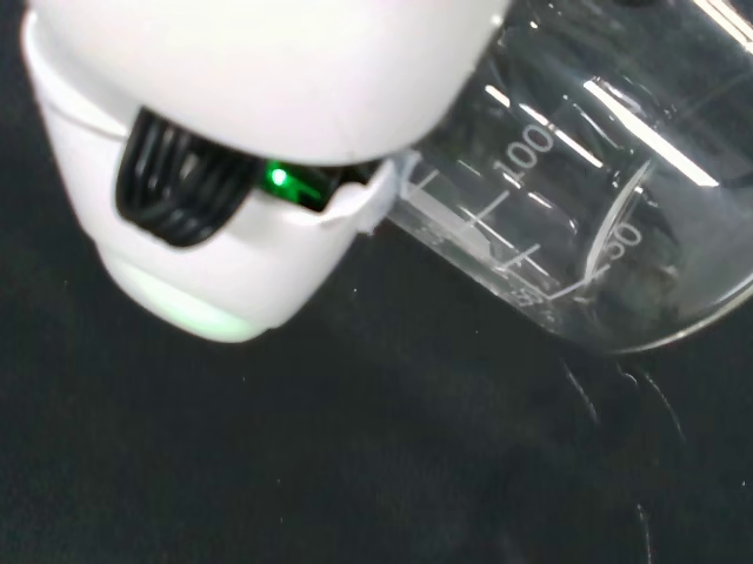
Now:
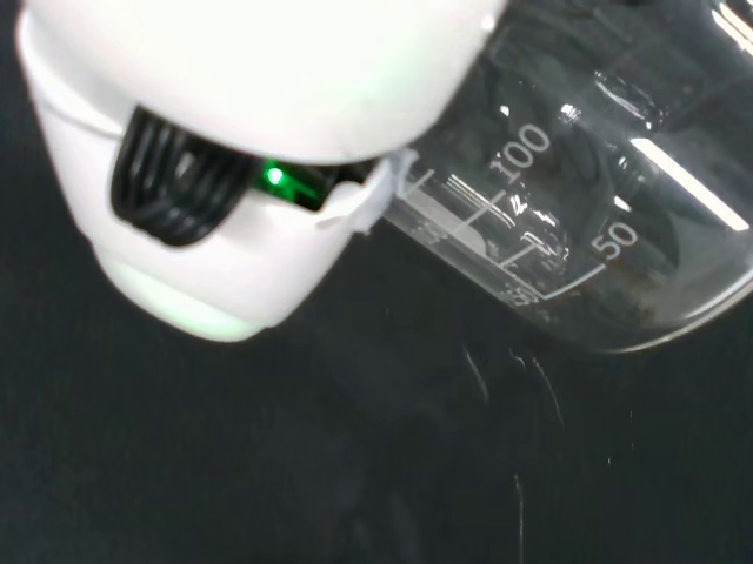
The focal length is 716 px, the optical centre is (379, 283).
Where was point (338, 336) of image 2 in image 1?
[427, 361]
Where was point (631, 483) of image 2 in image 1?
out of view
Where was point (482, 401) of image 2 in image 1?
[593, 424]
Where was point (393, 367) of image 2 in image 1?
[489, 391]
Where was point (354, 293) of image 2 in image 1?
[441, 314]
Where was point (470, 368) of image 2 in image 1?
[574, 388]
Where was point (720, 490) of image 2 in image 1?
out of view
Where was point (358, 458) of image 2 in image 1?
[460, 492]
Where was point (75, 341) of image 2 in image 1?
[161, 381]
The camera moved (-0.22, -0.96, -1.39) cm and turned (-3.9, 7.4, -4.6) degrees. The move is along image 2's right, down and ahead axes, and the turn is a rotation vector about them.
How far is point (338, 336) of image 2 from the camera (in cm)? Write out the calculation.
Match in image 1: (427, 361)
Lens distortion: small
Corrected for the turn = (427, 361) rotated by (3.9, -7.4, 4.6) degrees = (330, 312)
Shift in y = 312 - 336 = -24 px
Pixels from centre = 312 - 283 = 29 px
Depth = (focal length × move down - pixels from centre × move ahead) / shift = (716 × (-0.96) - 29 × (-1.39)) / (-24) = (-687.36 - (-40.31)) / (-24) = -647.05 / (-24) = 27.0 cm
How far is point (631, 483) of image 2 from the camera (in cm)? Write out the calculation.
Match in image 1: out of view, so can't triangulate
Estimated depth ≈ 31.8 cm
